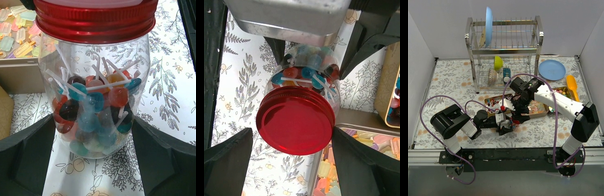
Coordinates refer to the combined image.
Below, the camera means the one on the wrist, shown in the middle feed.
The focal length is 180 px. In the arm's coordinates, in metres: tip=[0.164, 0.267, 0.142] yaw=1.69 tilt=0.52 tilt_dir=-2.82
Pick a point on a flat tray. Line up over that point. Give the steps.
Flat tray: at (349, 122)
Going straight down, the gripper lands at: (291, 131)
Offset right in the image ≈ 0.062 m
Offset up in the image ≈ -0.027 m (as if seen from straight overhead; perspective puts the point's pixel above the landing spot)
Image right, in the arm's axes = (cos(yaw), sin(yaw)) = (cos(1.69), sin(1.69)) = (-0.119, 0.993)
Image up, in the arm's axes = (-sin(yaw), cos(yaw)) = (-0.993, -0.119)
Move = offset right × image right + offset up × image up = 0.062 × (-0.119, 0.993) + (-0.027) × (-0.993, -0.119) = (0.019, 0.065) m
New position = tip + move = (0.164, 0.267) + (0.019, 0.065) = (0.183, 0.332) m
Length of the move = √(0.019² + 0.065²) = 0.068 m
Lined up already (within 0.02 m)? 0.068 ≥ 0.02, so no
